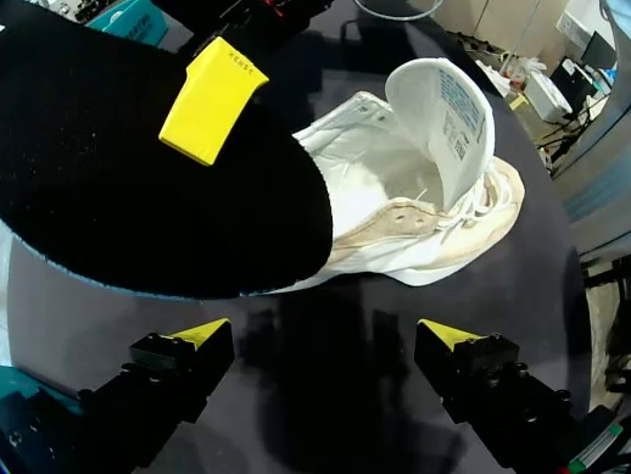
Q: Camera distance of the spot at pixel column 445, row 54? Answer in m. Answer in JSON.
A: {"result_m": 0.337}
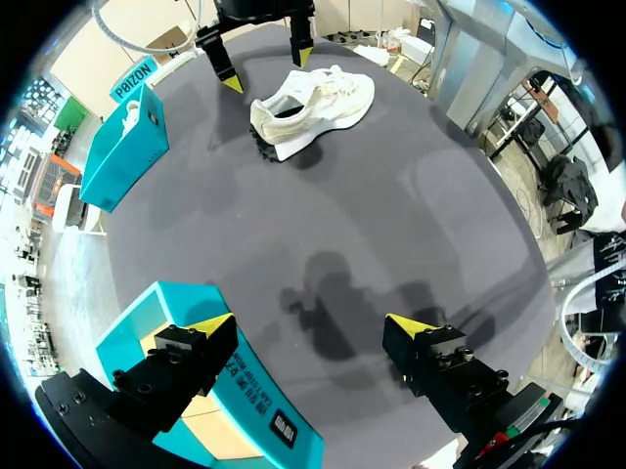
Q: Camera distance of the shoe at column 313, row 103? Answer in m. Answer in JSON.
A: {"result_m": 0.289}
